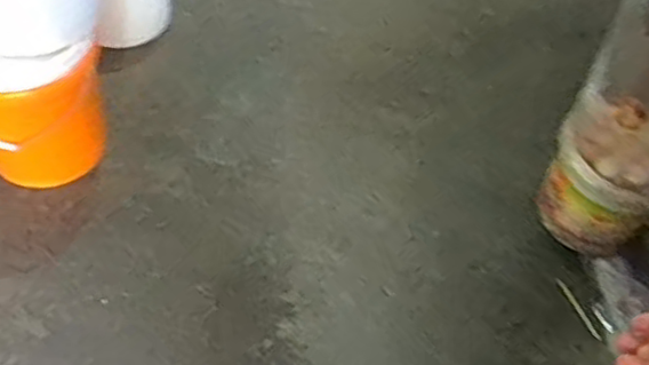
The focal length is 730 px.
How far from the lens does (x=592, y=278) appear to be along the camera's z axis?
5.512 ft

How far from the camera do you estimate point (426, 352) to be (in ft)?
4.999

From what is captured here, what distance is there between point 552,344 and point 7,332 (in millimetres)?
1126

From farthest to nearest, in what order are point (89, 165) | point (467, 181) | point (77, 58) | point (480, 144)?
point (480, 144) → point (467, 181) → point (89, 165) → point (77, 58)

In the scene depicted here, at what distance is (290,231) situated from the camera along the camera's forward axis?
171.8 centimetres

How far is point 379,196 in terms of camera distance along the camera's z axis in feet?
5.787

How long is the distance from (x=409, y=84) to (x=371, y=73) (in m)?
0.131

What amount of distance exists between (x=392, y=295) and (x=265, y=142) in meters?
0.481

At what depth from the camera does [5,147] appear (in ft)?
4.995

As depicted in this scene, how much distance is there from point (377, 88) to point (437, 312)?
65.8cm

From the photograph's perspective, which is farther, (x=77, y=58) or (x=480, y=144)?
(x=480, y=144)

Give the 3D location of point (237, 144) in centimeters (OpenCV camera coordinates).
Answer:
(-21.3, -9.2, 177.0)

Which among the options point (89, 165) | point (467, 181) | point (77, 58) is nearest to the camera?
point (77, 58)

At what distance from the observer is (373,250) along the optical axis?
1.717 metres

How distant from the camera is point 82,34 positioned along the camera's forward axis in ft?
4.717

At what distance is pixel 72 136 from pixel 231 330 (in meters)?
0.545

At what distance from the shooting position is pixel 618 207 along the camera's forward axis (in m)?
1.542

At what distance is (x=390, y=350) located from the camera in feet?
4.995

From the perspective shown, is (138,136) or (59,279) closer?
(59,279)

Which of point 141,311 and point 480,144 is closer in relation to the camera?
point 141,311

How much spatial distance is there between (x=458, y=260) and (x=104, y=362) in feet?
2.623

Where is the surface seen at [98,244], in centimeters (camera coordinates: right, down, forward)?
(-48.1, 13.1, 154.9)

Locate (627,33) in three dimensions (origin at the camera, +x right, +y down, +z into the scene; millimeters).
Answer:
(621, -304, 1495)
